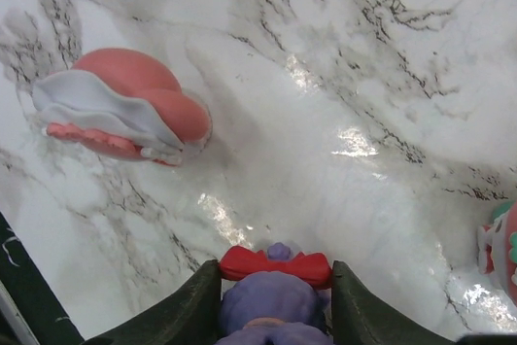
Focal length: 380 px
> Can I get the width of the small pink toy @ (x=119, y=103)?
I'd put it at 3.6 cm.
